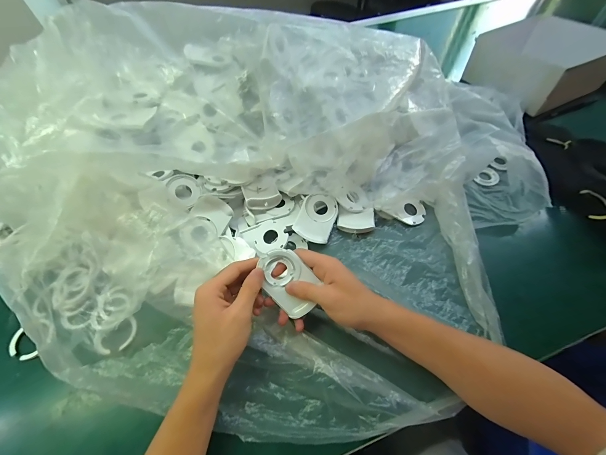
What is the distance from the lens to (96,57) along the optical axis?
42.8cm

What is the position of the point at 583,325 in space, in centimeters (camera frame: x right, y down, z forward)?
(36.5, 12.8, 34.4)

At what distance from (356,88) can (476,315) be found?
0.357 meters

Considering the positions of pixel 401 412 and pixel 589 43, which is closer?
pixel 401 412

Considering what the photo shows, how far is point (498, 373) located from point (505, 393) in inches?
0.80

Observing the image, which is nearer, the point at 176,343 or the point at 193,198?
the point at 176,343

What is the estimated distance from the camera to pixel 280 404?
12.02 inches

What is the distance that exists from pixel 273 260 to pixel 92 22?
1.643 feet

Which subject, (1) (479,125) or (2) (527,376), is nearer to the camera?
(2) (527,376)

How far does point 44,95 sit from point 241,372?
1.499ft

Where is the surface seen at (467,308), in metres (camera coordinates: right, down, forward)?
(0.223, 0.110, 0.357)

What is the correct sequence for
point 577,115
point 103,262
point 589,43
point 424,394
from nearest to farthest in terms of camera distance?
point 424,394, point 103,262, point 589,43, point 577,115

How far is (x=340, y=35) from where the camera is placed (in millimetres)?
455

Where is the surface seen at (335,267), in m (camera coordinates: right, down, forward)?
(0.037, 0.046, 0.304)

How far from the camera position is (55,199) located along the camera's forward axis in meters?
0.324

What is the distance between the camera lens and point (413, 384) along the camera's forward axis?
313 millimetres

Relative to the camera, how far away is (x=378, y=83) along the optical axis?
39.3cm

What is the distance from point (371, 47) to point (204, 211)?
373 millimetres

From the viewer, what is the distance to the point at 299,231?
402 millimetres

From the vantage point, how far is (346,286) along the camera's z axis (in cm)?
29.2

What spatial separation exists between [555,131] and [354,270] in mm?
484

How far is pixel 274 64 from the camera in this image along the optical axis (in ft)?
1.378

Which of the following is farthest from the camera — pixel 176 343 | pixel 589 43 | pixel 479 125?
pixel 589 43
